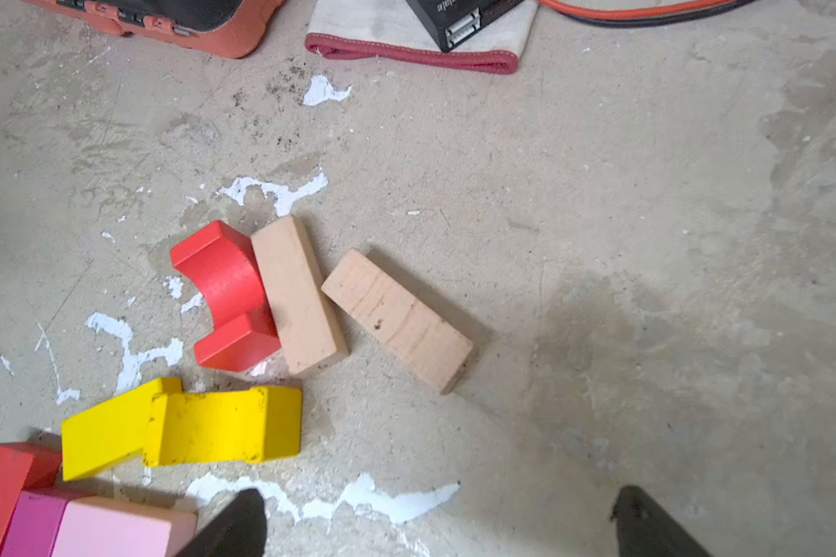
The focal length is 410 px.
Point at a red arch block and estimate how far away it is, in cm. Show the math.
Location: (213, 256)
Endpoints: (203, 227), (243, 371)
Apparent size = √((243 - 203)² + (371 - 227)²) = 149 px
Physical size ≈ 6.9 cm
Distance = focal length · physical size / apparent size = 410 · 6.9 / 149 = 19.0 cm
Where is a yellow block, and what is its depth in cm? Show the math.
Location: (103, 434)
Endpoints: (109, 400), (133, 456)
Apparent size = √((133 - 109)² + (456 - 400)²) = 61 px
Physical size ≈ 3.0 cm
Distance = focal length · physical size / apparent size = 410 · 3.0 / 61 = 20.2 cm
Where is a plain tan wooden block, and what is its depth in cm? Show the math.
Location: (375, 300)
Endpoints: (334, 270), (461, 372)
Apparent size = √((461 - 334)² + (372 - 270)²) = 163 px
Physical size ≈ 7.6 cm
Distance = focal length · physical size / apparent size = 410 · 7.6 / 163 = 19.1 cm
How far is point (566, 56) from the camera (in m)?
0.221
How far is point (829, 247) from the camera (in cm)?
16.9
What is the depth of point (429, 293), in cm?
20.1
